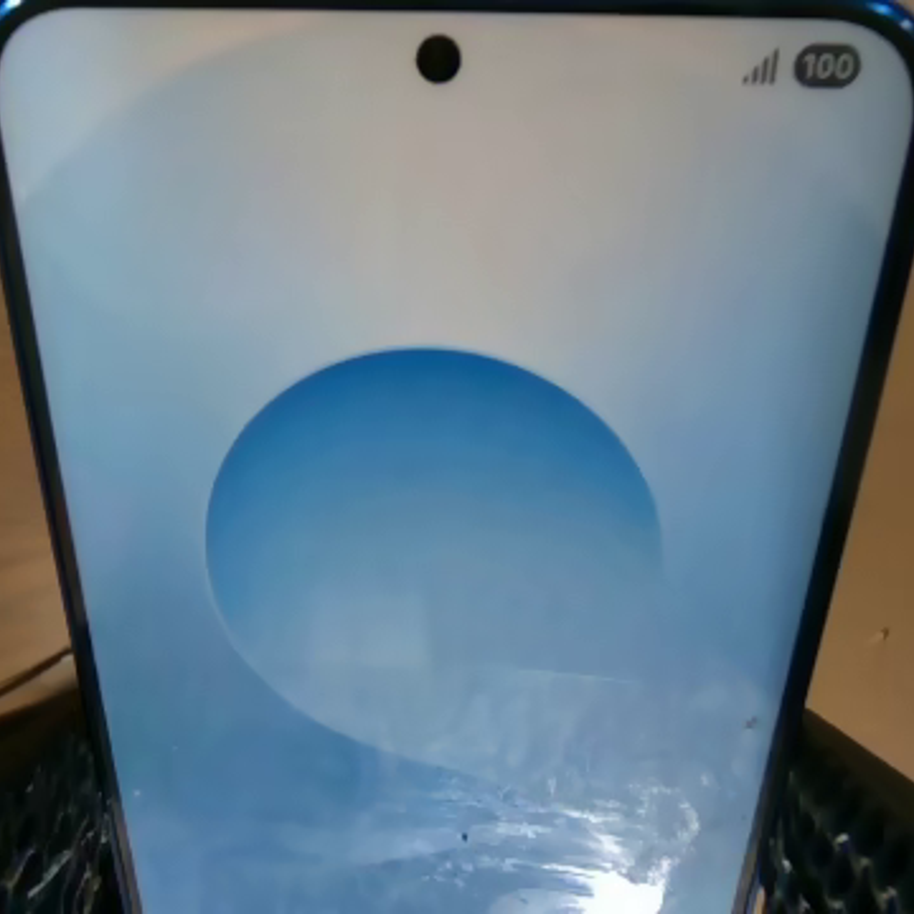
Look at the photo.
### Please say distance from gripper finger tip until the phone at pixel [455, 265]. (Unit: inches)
2.2

